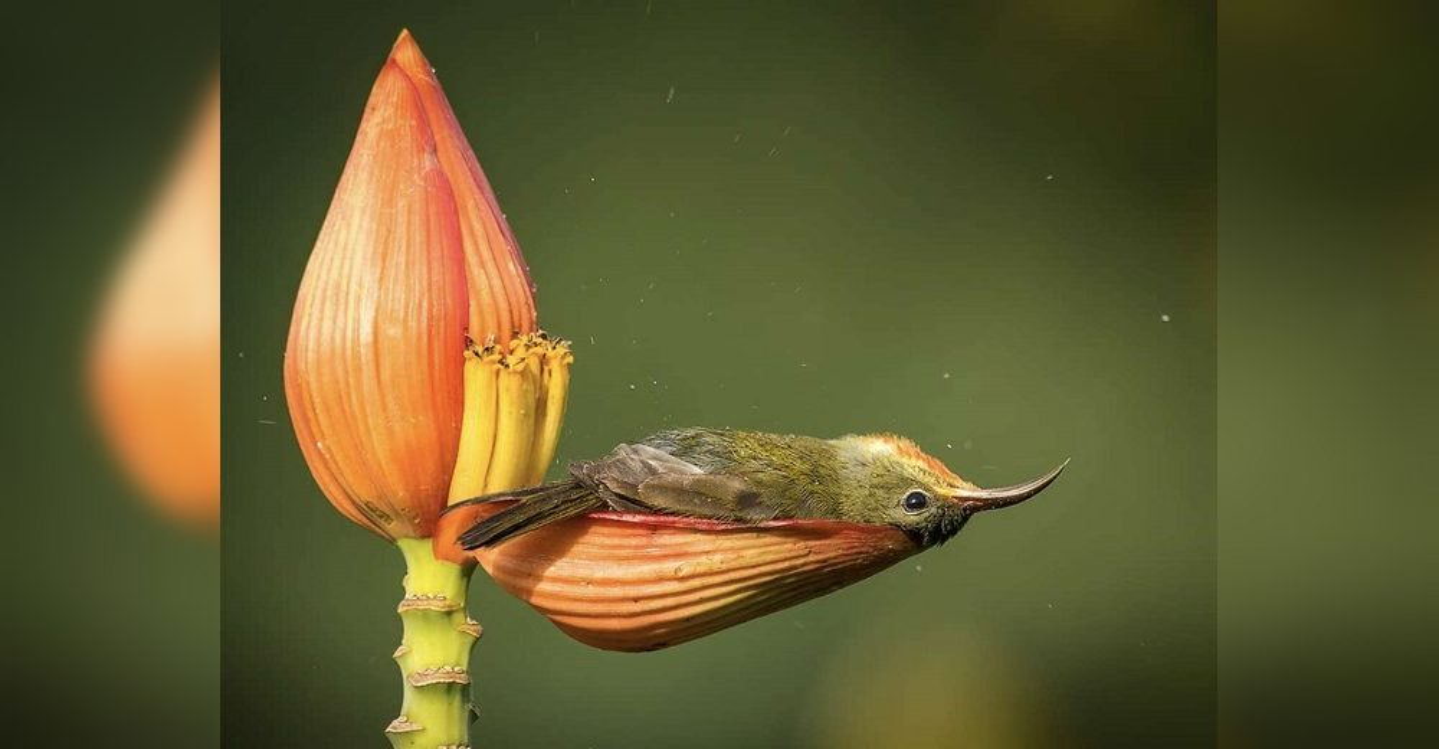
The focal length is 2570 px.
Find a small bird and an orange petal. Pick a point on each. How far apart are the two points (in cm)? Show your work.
Small bird: at (757, 484), depth ≈ 47.7 cm
Orange petal: at (674, 572), depth ≈ 47.3 cm
Offset in the image plane ≈ 2.2 cm
Depth offset = 47.7 - 47.3 = 0.4 cm
Distance = √(offset in the image plane² + depth offset²) = √(2.2² + 0.4²) = 2.2 cm
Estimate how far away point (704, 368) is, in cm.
58.0
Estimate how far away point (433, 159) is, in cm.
49.7
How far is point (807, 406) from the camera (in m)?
0.59
